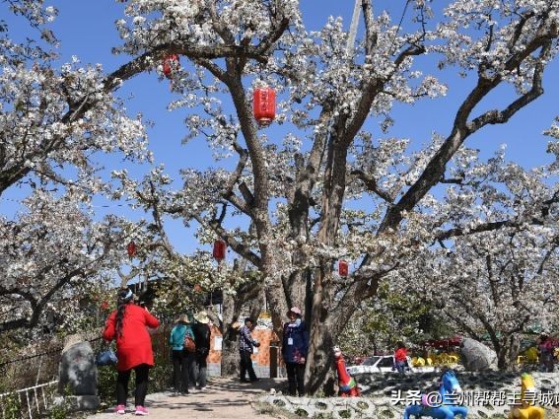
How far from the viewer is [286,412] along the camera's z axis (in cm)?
927

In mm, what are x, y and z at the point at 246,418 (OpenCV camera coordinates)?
(-406, 2610, 8502)

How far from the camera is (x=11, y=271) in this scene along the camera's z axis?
46.2 feet

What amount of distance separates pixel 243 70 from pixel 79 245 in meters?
8.28

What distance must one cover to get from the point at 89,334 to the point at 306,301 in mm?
3996

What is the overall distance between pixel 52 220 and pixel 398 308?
1575 cm

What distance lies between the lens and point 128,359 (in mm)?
8063

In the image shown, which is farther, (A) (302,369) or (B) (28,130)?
(A) (302,369)

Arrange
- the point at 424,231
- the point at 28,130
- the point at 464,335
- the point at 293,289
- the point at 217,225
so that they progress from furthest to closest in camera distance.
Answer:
the point at 464,335 > the point at 217,225 > the point at 293,289 > the point at 424,231 > the point at 28,130

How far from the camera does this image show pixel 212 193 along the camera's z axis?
52.6 feet

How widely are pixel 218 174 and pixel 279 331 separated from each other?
501cm

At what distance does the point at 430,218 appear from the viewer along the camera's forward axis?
14.4 meters

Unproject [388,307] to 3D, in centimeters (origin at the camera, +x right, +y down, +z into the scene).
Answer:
(483, 431, 3017)

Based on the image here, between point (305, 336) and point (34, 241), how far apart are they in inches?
390

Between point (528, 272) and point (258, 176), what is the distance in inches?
447

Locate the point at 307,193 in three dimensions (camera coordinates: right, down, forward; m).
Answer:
(0.57, -0.33, 14.10)

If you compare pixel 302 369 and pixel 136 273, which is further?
pixel 136 273

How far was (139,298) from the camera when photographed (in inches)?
740

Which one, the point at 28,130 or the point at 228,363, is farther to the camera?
the point at 228,363

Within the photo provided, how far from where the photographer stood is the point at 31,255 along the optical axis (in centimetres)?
1731

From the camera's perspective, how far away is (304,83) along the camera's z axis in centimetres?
1257

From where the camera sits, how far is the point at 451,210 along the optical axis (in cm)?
1398

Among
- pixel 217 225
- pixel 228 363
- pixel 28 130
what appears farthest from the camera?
pixel 228 363
